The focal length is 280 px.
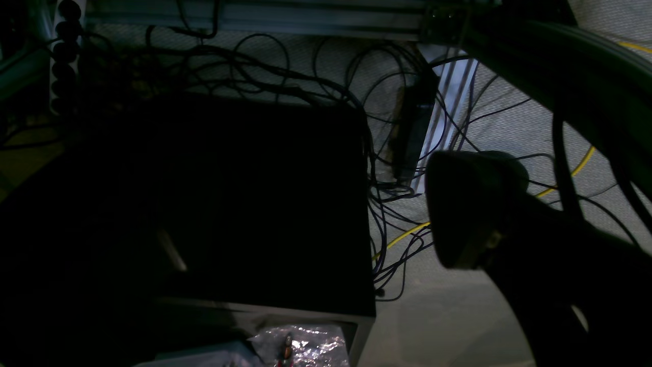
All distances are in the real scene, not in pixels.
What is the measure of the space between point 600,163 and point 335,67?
2.520 feet

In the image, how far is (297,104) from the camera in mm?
637

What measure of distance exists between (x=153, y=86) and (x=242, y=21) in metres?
0.28

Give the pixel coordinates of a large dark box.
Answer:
(229,204)

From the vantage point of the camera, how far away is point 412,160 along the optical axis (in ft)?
2.15

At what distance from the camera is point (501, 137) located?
2.228 feet

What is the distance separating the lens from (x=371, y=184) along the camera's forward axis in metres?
0.74

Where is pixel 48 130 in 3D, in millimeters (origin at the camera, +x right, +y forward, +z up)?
(-626, 601, 124)

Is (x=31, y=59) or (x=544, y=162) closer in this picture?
(x=31, y=59)

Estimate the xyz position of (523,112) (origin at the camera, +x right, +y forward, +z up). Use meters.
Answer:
(0.450, 0.643, 0.173)

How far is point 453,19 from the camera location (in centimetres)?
46.9

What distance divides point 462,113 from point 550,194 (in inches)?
15.40

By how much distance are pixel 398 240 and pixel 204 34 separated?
71.8 centimetres

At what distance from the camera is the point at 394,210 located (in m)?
0.79

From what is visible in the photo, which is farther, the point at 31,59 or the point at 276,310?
the point at 31,59

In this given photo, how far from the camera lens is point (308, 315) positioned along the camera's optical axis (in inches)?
11.08

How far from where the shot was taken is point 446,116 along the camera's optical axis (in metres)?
0.61

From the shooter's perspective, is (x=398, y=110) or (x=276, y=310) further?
(x=398, y=110)
